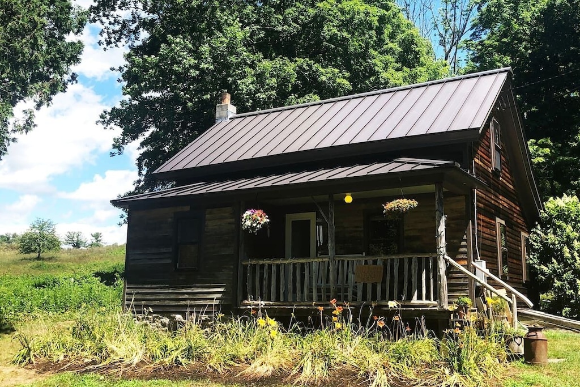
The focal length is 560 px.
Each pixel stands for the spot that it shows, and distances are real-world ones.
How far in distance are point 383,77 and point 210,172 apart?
1410 cm

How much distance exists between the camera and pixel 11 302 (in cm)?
1848

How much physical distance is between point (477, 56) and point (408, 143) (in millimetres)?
22208

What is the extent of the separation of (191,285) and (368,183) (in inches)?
221

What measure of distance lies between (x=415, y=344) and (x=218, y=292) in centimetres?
625

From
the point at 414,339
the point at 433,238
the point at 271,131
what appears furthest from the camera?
the point at 271,131

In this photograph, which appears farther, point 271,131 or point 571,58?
point 571,58

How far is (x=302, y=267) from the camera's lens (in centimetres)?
1512

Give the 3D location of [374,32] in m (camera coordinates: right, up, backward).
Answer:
(4.27, 8.14, -28.31)

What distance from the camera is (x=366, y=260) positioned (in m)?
12.6

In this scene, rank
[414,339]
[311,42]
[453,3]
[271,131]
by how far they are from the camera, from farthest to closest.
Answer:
[453,3] > [311,42] > [271,131] > [414,339]

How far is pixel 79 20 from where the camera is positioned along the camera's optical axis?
2912cm

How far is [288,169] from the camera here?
603 inches

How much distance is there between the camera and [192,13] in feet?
87.9

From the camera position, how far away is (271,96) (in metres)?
24.5

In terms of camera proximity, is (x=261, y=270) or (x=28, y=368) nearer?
(x=28, y=368)

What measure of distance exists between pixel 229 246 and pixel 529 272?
10091 millimetres

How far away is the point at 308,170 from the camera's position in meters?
14.3

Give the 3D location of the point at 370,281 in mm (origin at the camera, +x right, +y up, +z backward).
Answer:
(1630, -1786, -11414)

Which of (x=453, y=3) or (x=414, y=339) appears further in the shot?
(x=453, y=3)

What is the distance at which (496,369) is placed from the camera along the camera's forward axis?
855 cm

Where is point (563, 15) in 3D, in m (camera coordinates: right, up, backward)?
(13.12, 8.55, -26.89)

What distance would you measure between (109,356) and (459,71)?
32.9m
